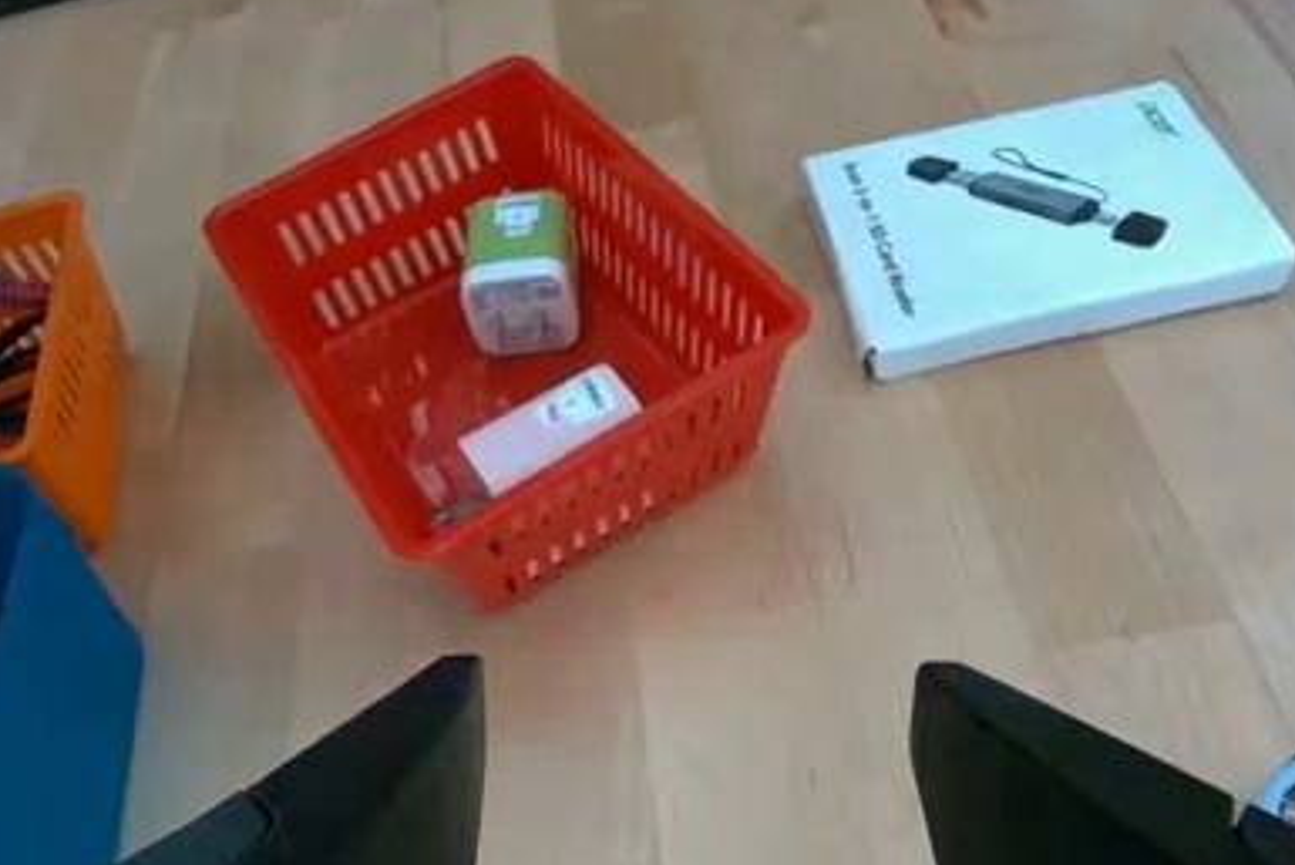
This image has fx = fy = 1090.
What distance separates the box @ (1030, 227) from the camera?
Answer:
It's 0.316 metres away.
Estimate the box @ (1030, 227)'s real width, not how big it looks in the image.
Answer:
About 0.117 metres.
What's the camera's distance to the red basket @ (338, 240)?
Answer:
0.345 metres.
